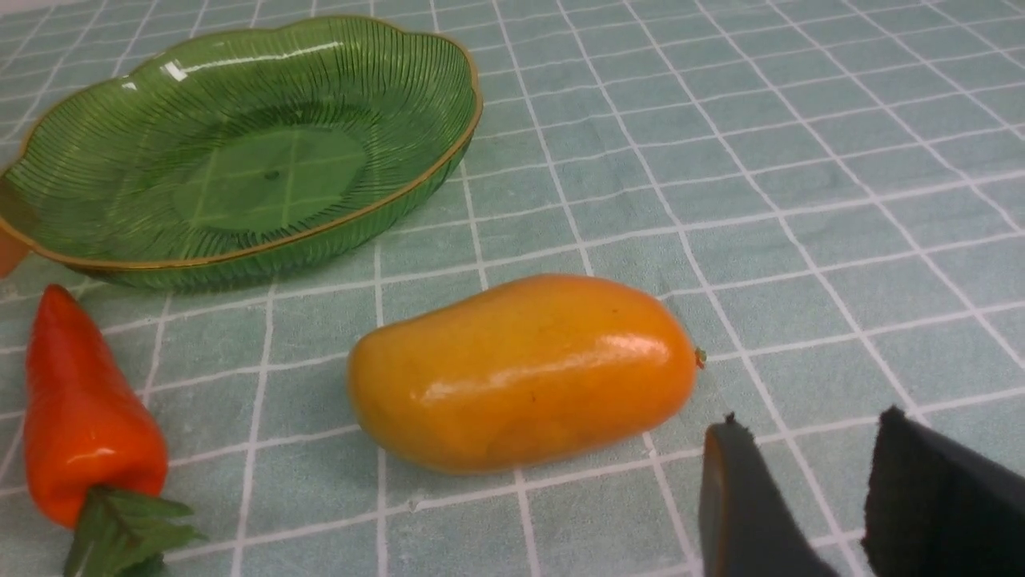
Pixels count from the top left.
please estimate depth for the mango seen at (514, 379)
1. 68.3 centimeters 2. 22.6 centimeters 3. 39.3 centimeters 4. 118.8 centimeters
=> 2. 22.6 centimeters
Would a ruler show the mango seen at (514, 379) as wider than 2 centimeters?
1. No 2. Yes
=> 2. Yes
